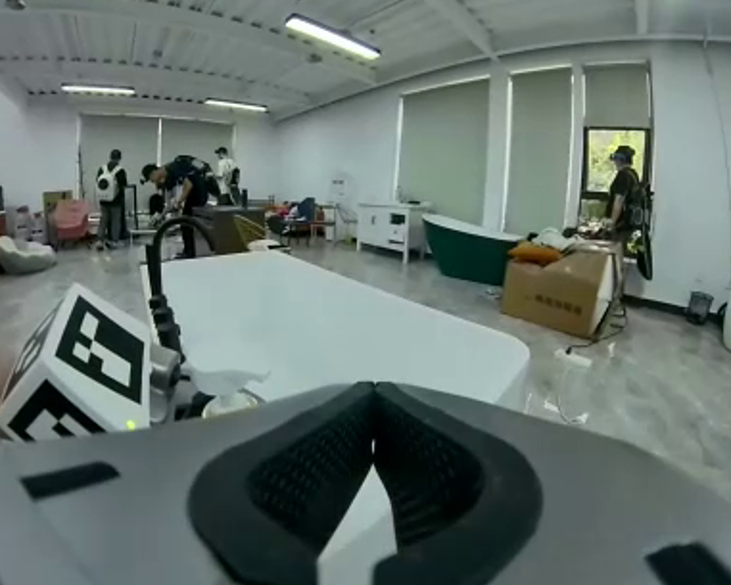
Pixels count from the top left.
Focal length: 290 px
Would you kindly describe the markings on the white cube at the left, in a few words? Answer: Black and white square fiducial-style markers
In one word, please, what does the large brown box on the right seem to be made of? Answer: Cardboard
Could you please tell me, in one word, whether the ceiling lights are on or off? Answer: On
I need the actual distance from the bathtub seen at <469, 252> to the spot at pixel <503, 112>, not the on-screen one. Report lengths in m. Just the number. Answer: 1.79
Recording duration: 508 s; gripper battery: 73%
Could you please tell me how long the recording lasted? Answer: 508 s
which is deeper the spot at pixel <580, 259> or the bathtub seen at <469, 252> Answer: bathtub seen at <469, 252>
